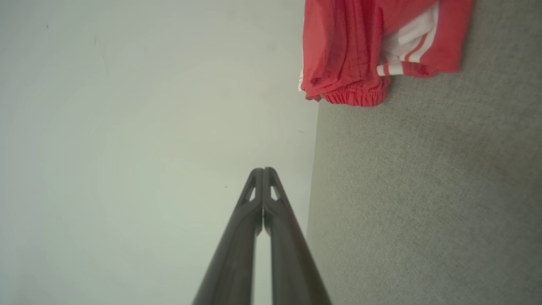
Compute the depth of point (40, 186) in camera coordinates. [centimetres] Round it.

approx. 59 cm

How far into the scene is point (54, 276), counting from the camera? [centimetres] Round it.

approx. 73 cm

Relative to the camera, is point (434, 248) farther off than point (495, 15)? (yes/no)

yes

quick q: point (261, 113) under 20 cm from the cam? (yes/no)

no

Give me the range from the camera to point (381, 53). [centimetres] Round it.

approx. 16 cm

